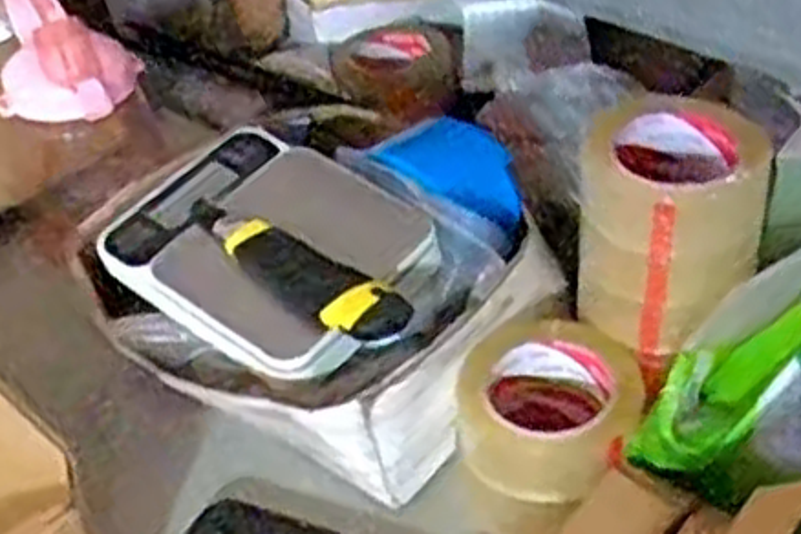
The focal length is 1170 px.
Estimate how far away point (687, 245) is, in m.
0.68
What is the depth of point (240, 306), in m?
0.77
